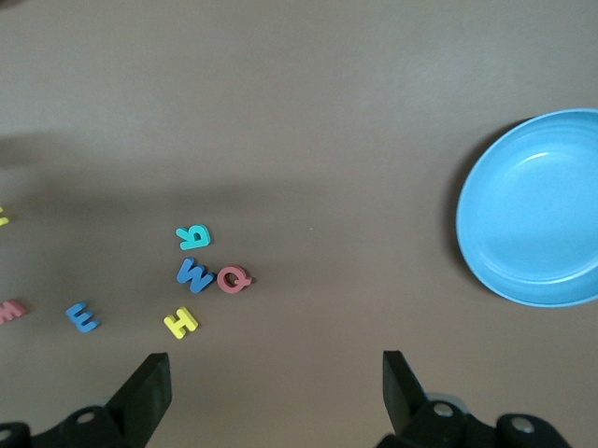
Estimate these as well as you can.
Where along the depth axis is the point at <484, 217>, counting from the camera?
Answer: 37 centimetres
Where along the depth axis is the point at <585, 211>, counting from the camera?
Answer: 37 centimetres
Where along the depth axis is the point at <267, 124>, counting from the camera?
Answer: 38 centimetres
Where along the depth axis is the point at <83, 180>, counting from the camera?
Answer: 41 centimetres
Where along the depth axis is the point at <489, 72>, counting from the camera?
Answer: 35 centimetres
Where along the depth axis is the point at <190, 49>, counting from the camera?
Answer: 37 centimetres
